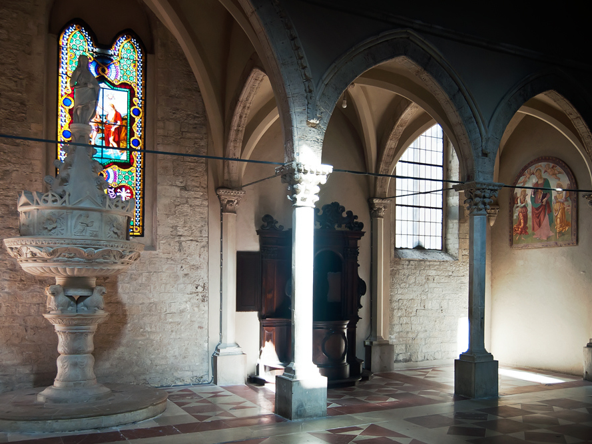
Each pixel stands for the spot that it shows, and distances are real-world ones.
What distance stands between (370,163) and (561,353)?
455cm

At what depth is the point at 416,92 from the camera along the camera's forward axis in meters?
8.76

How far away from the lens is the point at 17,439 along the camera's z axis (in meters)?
5.48

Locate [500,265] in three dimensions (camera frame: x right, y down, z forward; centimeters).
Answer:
(389, 82, 1164)

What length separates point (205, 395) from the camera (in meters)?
7.79

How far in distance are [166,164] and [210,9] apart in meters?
2.18

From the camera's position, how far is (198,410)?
6897 mm

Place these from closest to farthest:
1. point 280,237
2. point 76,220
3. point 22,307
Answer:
point 76,220
point 22,307
point 280,237

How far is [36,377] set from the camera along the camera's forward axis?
7.51m

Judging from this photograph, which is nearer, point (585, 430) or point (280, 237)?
point (585, 430)

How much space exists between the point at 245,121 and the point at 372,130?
259cm

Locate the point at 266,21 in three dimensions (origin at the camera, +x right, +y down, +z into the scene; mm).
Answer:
(-318, -2124, 6454)

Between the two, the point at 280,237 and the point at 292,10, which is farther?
the point at 280,237

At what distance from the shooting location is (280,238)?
9.15m

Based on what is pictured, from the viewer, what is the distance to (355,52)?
23.0 feet

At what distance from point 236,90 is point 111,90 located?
1786mm

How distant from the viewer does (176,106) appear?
8713mm

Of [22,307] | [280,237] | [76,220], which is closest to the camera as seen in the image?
[76,220]

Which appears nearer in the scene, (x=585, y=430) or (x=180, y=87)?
(x=585, y=430)

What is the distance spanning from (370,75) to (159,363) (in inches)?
197

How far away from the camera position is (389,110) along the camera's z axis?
10239mm

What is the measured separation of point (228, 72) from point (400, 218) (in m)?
4.44

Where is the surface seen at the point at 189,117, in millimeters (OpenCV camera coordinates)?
(-1544, -1515, 8809)
